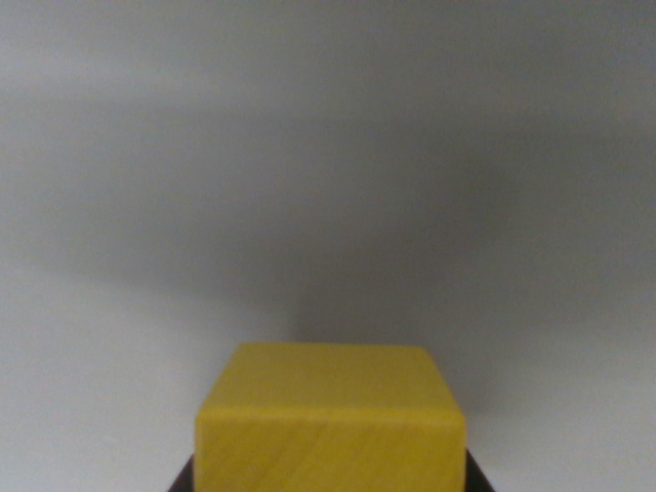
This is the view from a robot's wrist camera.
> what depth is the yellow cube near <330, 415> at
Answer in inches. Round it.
Roughly 4 in
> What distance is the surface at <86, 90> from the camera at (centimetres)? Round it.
Roughly 15 cm
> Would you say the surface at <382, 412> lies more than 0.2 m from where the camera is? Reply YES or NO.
NO
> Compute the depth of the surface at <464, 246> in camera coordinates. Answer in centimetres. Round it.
Roughly 15 cm
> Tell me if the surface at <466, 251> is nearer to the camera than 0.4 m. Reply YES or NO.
YES
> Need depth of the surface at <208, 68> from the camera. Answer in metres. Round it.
Roughly 0.15 m
